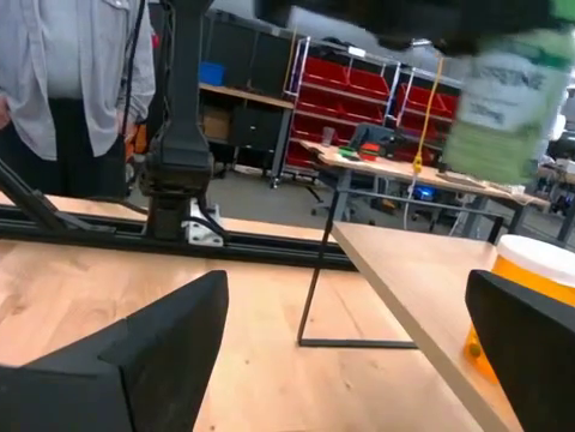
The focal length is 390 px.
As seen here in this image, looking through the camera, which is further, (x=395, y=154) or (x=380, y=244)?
(x=395, y=154)

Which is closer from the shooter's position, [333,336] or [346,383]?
[346,383]

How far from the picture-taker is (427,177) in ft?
8.59

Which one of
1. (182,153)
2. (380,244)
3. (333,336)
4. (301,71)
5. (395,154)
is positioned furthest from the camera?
(301,71)

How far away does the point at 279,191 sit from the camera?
13.021 feet

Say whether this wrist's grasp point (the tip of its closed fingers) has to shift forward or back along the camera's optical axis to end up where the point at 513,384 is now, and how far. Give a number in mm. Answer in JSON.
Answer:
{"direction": "back", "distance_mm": 26}

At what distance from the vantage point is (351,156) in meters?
2.63

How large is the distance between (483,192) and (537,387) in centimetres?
294.3

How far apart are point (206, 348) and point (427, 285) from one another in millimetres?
228

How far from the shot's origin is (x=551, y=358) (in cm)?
7.0

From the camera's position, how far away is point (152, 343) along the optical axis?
0.221 ft

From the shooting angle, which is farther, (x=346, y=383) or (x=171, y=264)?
(x=171, y=264)

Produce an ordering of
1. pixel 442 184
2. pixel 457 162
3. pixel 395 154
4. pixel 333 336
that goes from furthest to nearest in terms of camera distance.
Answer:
pixel 395 154
pixel 442 184
pixel 333 336
pixel 457 162

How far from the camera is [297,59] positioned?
376.6 centimetres

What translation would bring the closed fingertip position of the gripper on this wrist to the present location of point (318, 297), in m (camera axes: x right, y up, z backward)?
(0.026, -0.092, -0.423)

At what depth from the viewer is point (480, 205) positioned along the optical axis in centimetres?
316.7

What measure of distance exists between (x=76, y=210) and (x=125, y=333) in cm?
63.1

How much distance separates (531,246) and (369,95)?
402.3 centimetres

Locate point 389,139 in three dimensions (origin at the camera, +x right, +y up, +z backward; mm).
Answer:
(815, 603, -3028)

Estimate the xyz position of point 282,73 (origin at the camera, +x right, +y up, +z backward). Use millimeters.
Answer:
(-47, 1410, -3855)

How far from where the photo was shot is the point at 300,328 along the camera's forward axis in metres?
0.43

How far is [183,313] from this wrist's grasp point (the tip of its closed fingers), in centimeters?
4.8

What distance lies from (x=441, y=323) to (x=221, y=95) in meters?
3.85

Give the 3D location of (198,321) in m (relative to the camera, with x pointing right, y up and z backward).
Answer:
(-0.019, -0.023, -0.085)

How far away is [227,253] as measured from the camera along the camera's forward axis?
1.895 feet

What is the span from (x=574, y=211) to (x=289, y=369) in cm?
381.5

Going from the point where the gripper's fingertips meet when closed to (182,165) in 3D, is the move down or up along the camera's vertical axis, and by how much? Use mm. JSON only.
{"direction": "up", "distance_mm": 87}
